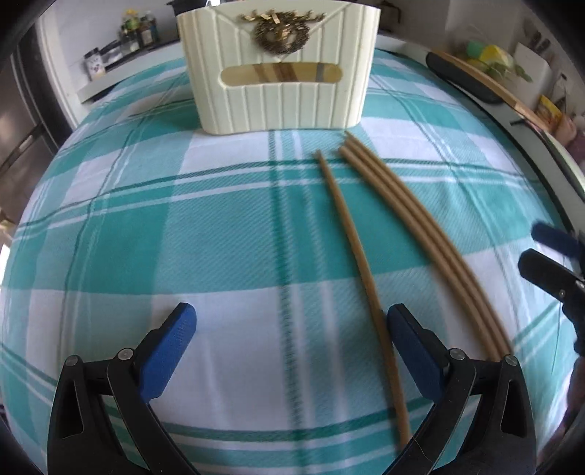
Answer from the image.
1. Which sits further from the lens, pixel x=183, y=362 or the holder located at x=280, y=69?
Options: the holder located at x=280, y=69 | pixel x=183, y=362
the holder located at x=280, y=69
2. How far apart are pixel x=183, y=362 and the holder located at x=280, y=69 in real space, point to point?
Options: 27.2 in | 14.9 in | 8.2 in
8.2 in
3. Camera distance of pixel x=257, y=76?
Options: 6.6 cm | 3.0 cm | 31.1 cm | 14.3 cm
14.3 cm
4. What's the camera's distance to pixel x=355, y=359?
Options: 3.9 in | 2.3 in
3.9 in
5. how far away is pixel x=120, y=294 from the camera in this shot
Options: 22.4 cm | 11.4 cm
11.4 cm
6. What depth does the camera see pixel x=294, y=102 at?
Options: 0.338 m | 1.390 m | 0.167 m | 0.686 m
0.167 m
